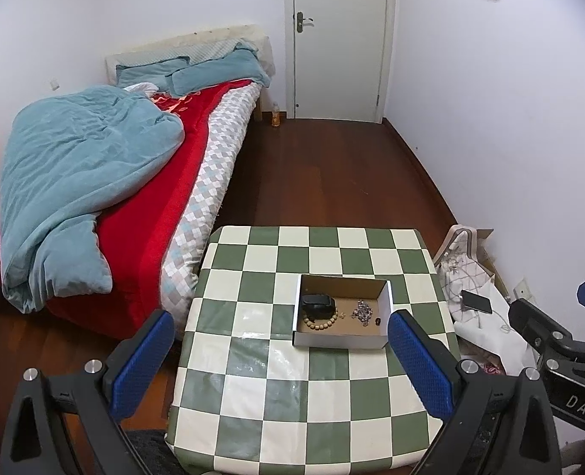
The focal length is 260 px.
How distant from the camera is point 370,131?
2.158 metres

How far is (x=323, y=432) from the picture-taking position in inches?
13.53

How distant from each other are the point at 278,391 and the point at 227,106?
1333mm

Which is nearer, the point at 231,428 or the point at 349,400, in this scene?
the point at 231,428

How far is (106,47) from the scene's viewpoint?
148.0cm

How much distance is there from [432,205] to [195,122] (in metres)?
1.418

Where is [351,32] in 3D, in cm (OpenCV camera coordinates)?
(51.8, -169.2, 163.4)

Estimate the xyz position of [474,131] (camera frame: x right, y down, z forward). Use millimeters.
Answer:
(918, -525, 992)

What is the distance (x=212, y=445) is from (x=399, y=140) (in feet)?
7.378

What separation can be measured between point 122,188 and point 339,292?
2.096 feet

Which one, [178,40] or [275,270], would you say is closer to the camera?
[275,270]

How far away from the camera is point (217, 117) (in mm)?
1129

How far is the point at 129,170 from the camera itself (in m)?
0.660

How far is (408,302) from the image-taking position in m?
0.520

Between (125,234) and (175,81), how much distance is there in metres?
1.616

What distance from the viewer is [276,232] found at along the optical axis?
65.8 cm

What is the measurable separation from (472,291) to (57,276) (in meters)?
1.280

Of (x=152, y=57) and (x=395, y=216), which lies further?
(x=152, y=57)

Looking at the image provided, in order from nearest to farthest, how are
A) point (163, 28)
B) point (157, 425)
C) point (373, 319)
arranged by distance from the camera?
point (373, 319)
point (157, 425)
point (163, 28)

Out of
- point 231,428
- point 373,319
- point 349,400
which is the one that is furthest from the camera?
point 373,319

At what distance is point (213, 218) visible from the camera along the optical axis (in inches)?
29.23

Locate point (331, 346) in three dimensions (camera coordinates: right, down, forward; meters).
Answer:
(0.072, 0.197, 0.442)

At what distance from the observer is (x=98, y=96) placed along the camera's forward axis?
0.905 meters
